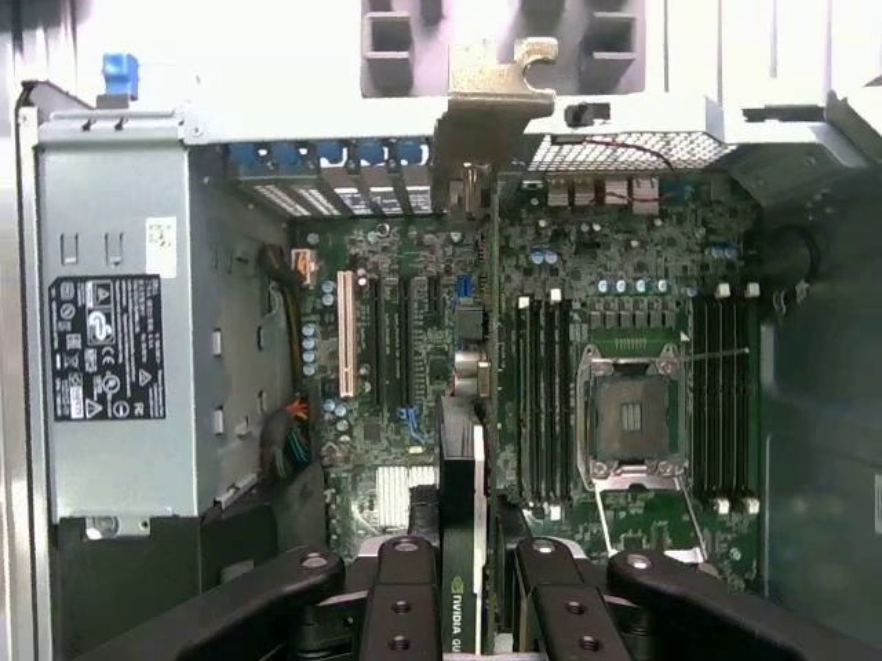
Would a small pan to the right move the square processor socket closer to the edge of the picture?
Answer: no
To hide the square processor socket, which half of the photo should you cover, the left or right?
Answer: right
